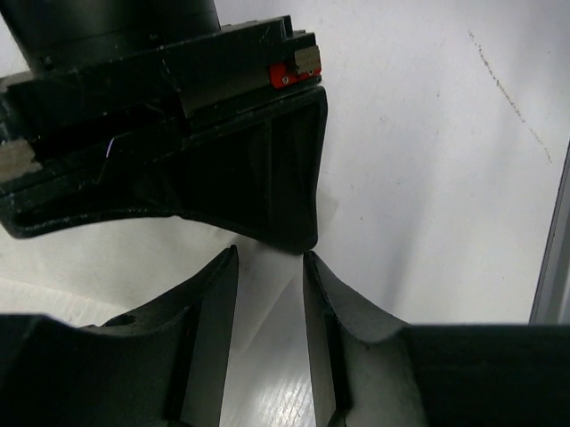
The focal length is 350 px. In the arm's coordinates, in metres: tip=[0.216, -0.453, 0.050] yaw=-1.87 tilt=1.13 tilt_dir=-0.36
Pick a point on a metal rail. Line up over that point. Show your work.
Metal rail: pixel (552, 258)
Spot straight below the gripper: (264, 265)
Gap right in the picture ≈ 0.171 m
Gap up in the picture ≈ 0.008 m
Picture right, in the arm's axes = (cos(yaw), sin(yaw)) = (cos(-1.87), sin(-1.87)) = (-0.295, -0.956)
Picture up, in the arm's axes = (-sin(yaw), cos(yaw)) = (0.956, -0.295)
Move = gap right × picture right + gap up × picture up = 0.171 × (-0.295, -0.956) + 0.008 × (0.956, -0.295) = (-0.043, -0.166) m
New position = tip + move = (0.216, -0.453) + (-0.043, -0.166) = (0.173, -0.619) m
Length of the move = √((-0.043)² + (-0.166)²) = 0.171 m
Lined up before the move (within 0.02 m)? 0.171 ≥ 0.02, so no
